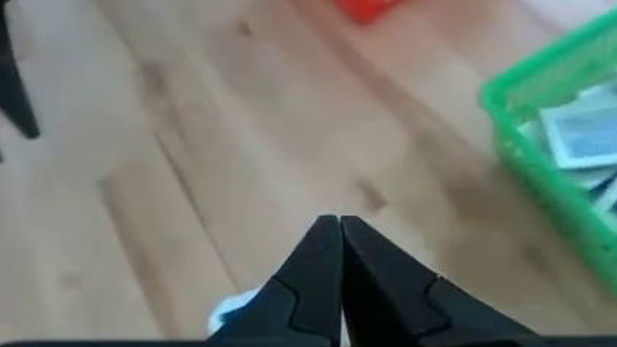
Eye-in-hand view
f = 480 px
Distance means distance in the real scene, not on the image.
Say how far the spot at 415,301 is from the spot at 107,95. around 293 mm
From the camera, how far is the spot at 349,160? around 263 mm
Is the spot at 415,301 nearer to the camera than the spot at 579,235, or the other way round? the spot at 415,301
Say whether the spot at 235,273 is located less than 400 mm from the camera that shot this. yes
